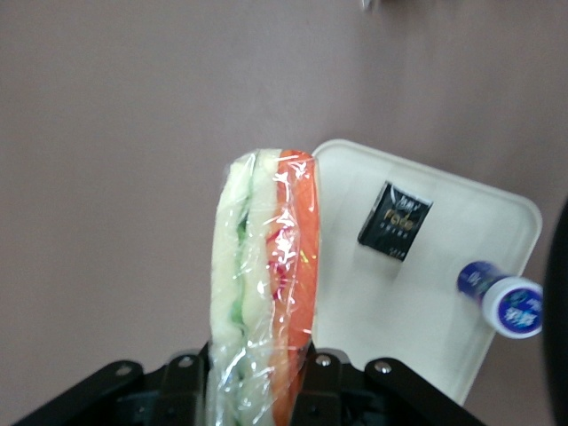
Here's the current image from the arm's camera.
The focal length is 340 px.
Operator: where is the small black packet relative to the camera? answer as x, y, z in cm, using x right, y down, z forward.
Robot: [11.4, 0.2, 35.8]
